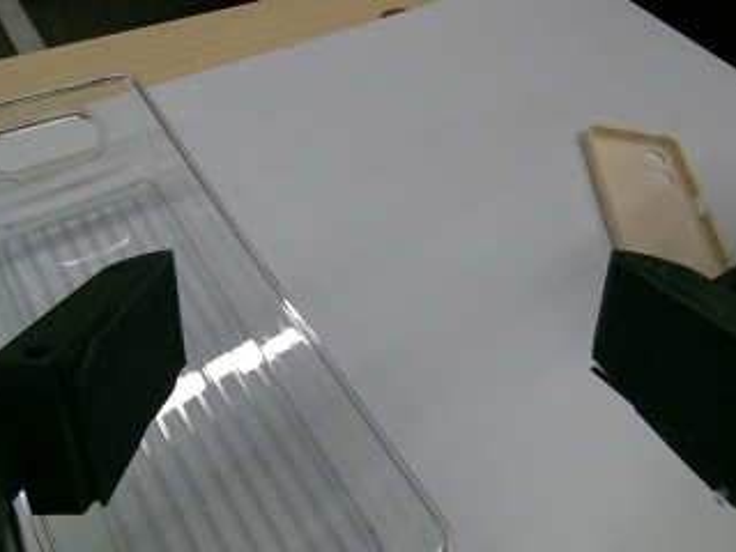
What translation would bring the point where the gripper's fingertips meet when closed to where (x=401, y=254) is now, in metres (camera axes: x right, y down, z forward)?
(0.012, -0.015, 0.192)

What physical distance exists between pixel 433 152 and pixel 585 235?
0.119 meters

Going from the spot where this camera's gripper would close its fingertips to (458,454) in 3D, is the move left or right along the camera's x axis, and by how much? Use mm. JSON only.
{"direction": "right", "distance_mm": 37}

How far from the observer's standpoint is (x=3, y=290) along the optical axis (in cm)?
24.5

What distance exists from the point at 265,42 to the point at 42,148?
21.0 centimetres

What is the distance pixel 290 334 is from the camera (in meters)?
0.262

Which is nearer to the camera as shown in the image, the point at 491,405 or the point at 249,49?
the point at 491,405

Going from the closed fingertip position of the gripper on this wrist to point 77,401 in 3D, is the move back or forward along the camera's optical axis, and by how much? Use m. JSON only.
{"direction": "back", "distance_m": 0.049}

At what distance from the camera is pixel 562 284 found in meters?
0.314

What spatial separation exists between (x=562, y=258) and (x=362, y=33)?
0.840 ft

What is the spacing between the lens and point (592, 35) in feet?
1.617

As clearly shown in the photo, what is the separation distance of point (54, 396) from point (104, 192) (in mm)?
263

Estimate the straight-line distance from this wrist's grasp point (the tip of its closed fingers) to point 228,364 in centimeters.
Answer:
16.0

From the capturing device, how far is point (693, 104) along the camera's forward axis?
18.05 inches

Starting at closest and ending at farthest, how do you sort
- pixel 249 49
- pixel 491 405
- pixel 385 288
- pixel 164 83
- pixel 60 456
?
pixel 60 456 → pixel 491 405 → pixel 385 288 → pixel 164 83 → pixel 249 49

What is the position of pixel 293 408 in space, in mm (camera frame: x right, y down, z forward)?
(-36, 64, 240)

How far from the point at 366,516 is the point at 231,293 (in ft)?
0.430

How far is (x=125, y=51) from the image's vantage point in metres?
0.388

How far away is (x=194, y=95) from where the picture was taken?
1.141 ft

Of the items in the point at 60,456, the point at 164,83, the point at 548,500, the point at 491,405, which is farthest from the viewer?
the point at 164,83

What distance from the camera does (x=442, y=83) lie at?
40.6 cm

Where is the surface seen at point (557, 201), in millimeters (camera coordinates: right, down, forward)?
(134, -53, 355)

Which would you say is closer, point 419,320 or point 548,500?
point 548,500

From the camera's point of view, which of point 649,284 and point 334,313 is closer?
point 649,284

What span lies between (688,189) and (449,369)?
0.855 ft

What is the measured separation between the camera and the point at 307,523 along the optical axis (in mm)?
214

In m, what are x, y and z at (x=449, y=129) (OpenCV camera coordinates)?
(0.061, -0.110, 0.376)
